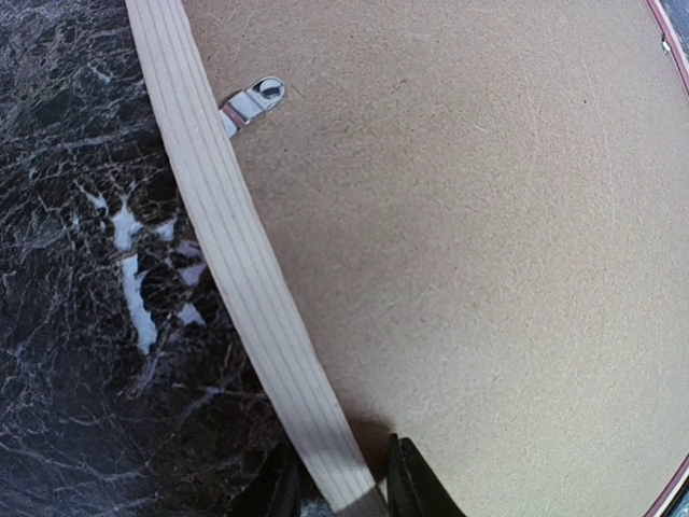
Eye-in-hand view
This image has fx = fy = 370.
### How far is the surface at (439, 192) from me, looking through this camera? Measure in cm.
approx. 11.0 cm

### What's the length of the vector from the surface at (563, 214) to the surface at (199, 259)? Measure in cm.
approx. 12.6 cm

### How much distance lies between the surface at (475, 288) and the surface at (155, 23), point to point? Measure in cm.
approx. 12.9 cm

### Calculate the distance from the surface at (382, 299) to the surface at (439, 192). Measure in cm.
approx. 3.8 cm

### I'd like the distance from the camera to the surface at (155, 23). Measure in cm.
approx. 8.7 cm

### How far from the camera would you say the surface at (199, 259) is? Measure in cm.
approx. 9.2 cm

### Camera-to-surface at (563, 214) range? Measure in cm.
approx. 12.1 cm

